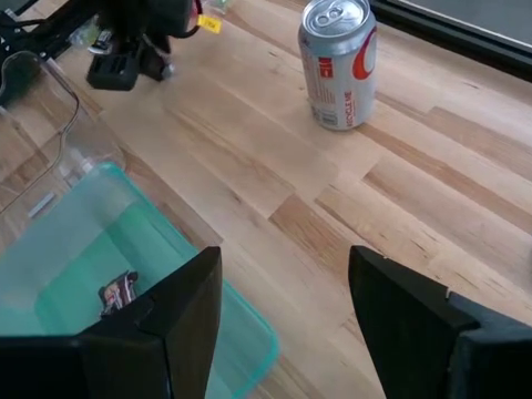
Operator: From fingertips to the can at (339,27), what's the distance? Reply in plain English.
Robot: 23.9cm, roughly.
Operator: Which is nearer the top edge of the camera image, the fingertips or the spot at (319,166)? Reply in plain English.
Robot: The spot at (319,166) is closer to the top edge than the fingertips.
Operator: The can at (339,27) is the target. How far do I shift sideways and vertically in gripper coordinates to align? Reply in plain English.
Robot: It's 5.4cm right and 8.4cm up.
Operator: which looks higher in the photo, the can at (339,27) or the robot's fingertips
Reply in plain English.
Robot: In the photo, the can at (339,27) appears higher than the robot's fingertips.
